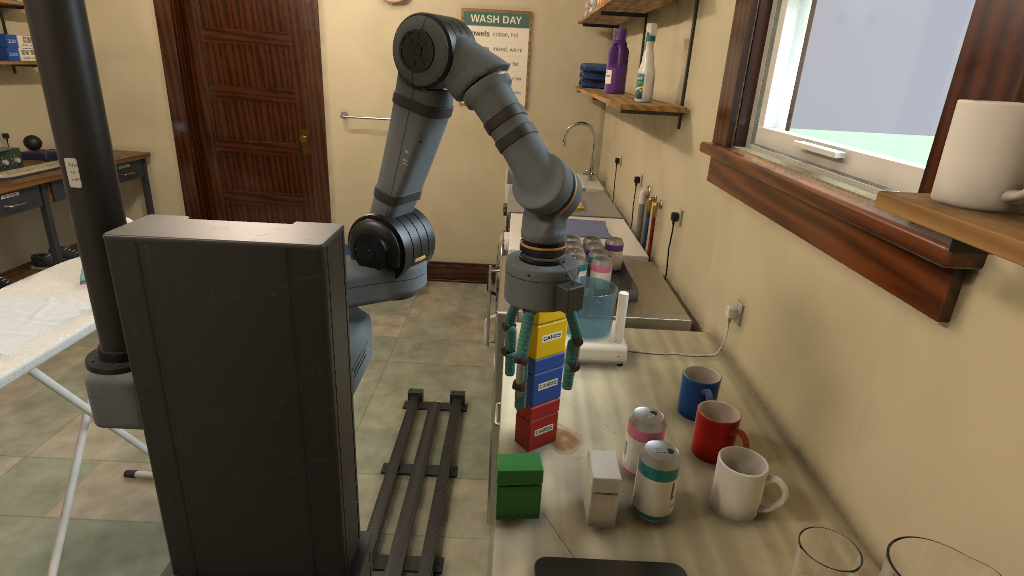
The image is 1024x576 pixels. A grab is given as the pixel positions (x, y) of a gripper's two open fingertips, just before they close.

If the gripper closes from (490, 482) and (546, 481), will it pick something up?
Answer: Yes

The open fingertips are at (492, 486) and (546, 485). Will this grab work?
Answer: Yes

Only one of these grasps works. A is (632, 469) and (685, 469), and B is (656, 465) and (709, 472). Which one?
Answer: A

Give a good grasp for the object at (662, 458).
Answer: [[631, 461], [685, 474]]

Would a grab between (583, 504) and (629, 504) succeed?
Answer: No

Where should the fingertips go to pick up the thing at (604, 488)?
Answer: [[579, 477], [623, 482]]

